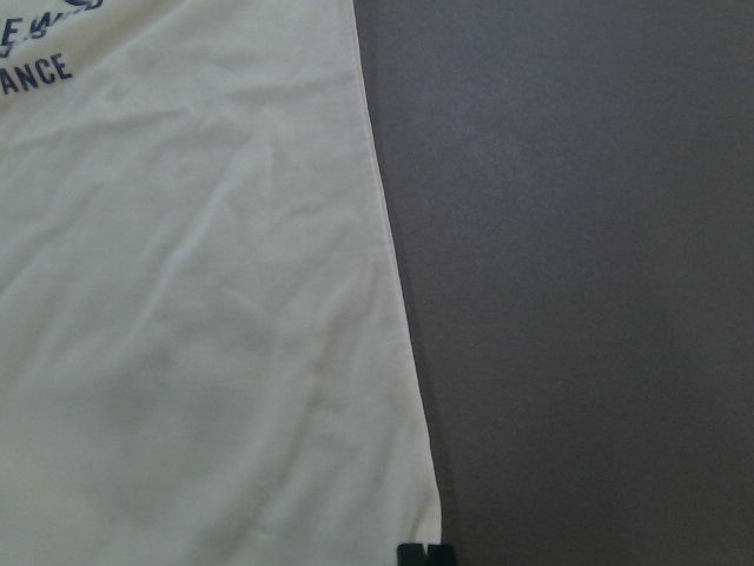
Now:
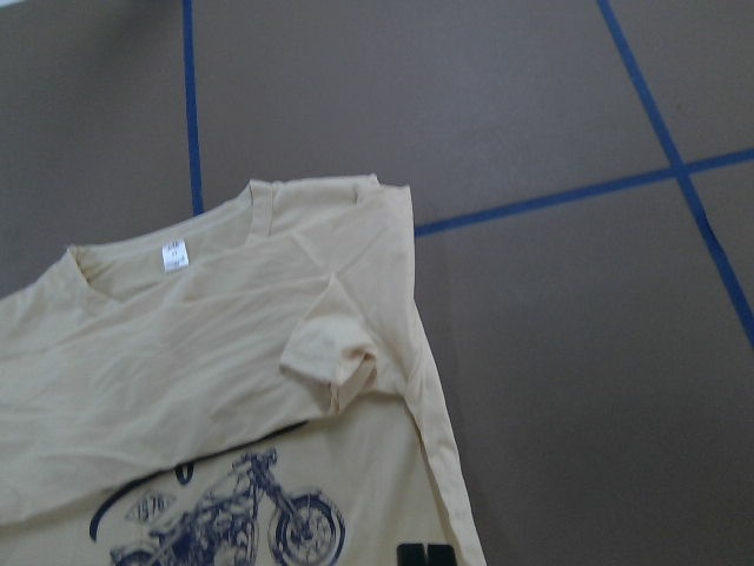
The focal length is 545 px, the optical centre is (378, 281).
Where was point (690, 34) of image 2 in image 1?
out of view
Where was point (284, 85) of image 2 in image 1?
out of view
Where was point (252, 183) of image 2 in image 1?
out of view
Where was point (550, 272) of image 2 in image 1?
out of view
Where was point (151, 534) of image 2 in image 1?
out of view
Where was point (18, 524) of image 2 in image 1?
out of view
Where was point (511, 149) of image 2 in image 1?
out of view
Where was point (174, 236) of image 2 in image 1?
out of view
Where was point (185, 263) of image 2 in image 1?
out of view
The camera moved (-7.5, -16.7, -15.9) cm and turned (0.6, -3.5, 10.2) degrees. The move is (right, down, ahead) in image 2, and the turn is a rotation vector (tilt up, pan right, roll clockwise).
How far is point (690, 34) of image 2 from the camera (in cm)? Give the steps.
In image 1: out of view, so can't triangulate
Depth ≈ 48.0 cm
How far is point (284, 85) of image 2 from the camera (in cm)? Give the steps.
In image 1: out of view, so can't triangulate
Depth ≈ 52.9 cm
